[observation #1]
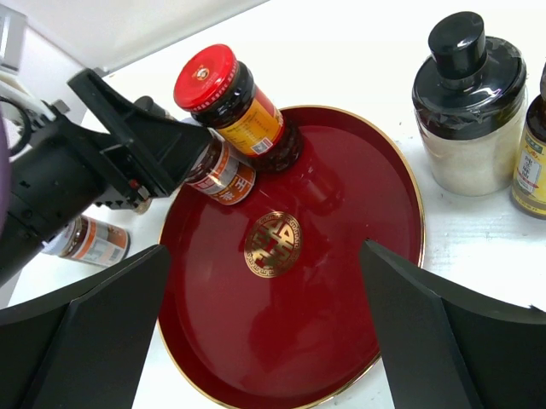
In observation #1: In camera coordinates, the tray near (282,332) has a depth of 30.5 cm.
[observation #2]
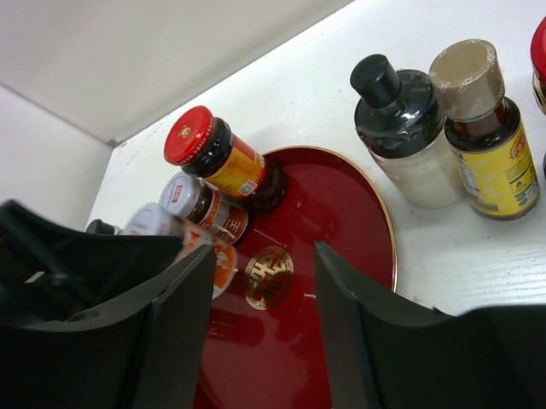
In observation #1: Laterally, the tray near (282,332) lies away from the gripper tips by 1.2 cm to the right.
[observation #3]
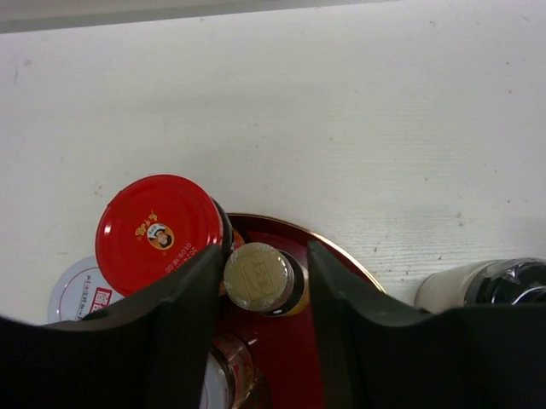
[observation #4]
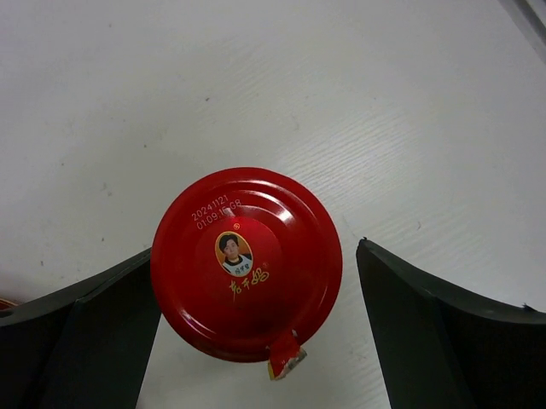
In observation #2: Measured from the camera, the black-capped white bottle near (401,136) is 21.1 cm away.
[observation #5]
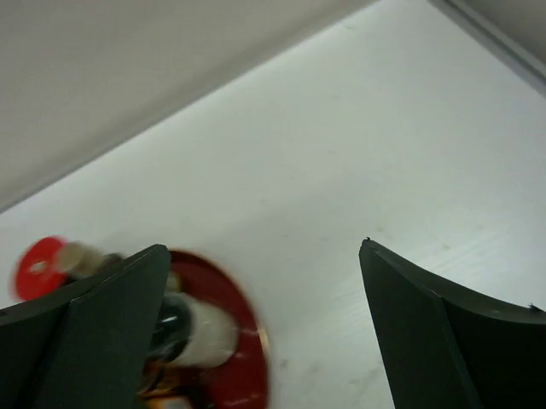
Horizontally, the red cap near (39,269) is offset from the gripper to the left.
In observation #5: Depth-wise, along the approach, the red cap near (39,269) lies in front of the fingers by 7.8 cm.
